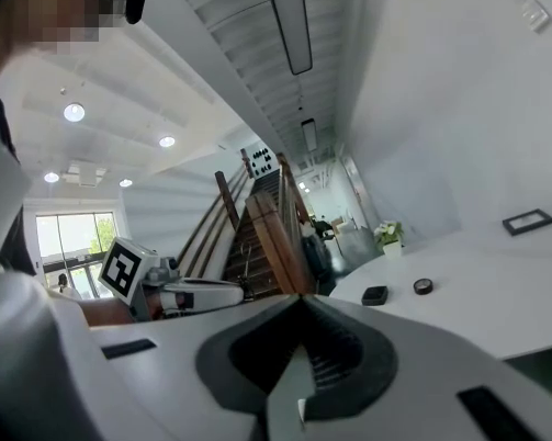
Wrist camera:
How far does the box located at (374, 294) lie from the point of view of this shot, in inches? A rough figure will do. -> The depth is 15 in.
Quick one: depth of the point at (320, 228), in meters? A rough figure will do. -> Looks like 3.27 m.
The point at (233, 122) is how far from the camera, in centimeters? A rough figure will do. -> About 511 cm.
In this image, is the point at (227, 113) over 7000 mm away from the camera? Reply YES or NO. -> NO
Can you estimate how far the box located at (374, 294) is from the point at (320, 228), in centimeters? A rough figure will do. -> Roughly 296 cm.
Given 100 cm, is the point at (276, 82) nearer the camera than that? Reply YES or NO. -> NO
